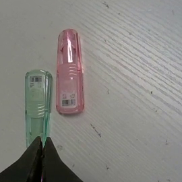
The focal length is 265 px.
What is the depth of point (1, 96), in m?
0.291
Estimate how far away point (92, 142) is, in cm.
25.7
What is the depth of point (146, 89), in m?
0.246
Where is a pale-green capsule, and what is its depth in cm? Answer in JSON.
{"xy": [38, 102], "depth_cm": 26.4}
